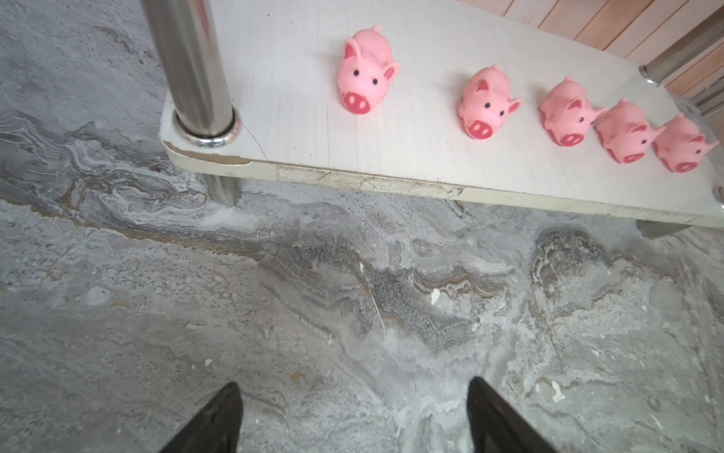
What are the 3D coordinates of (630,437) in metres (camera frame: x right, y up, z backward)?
(0.211, -0.155, -0.219)

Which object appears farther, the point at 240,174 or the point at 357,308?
the point at 357,308

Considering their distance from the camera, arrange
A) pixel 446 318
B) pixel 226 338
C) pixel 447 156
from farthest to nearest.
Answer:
pixel 446 318 > pixel 447 156 > pixel 226 338

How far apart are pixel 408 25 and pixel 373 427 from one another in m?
0.273

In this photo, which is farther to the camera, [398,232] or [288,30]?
[398,232]

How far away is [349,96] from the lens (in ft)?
0.530

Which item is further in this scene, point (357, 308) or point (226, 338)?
point (357, 308)

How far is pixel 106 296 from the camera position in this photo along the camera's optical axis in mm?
151

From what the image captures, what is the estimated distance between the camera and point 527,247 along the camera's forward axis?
0.865 feet

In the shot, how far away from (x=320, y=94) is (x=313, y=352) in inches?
5.86

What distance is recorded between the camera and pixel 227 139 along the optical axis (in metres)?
0.138

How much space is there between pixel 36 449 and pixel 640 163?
1.457 ft

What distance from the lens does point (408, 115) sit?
18.6cm

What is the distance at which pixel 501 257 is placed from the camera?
0.249m

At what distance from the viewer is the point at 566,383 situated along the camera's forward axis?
0.220 meters

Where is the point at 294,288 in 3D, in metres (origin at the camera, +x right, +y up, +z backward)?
(-0.045, -0.039, -0.184)

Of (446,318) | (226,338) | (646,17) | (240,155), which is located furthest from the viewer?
(646,17)

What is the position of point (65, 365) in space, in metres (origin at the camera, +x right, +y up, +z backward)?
(-0.151, -0.066, -0.135)

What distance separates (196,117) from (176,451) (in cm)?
11.6

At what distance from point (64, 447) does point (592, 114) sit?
0.364 meters

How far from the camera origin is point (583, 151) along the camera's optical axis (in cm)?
23.4

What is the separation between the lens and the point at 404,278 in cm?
21.2

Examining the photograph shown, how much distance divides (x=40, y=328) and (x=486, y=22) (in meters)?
0.384
